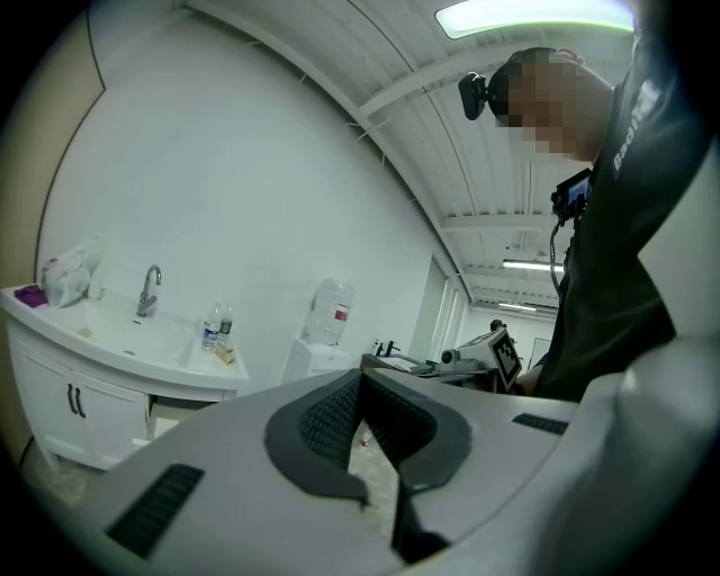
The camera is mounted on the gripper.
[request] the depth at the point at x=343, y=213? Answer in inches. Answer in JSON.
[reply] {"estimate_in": 52.8}
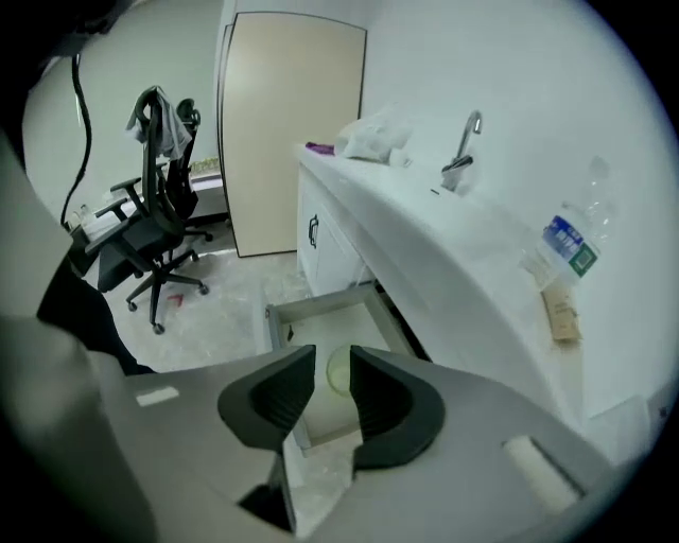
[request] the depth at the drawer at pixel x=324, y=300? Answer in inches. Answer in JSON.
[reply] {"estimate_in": 13.0}
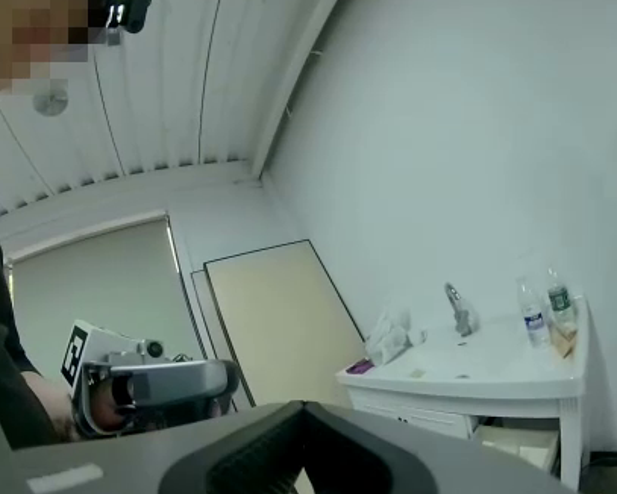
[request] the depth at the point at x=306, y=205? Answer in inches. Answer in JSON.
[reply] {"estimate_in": 75.0}
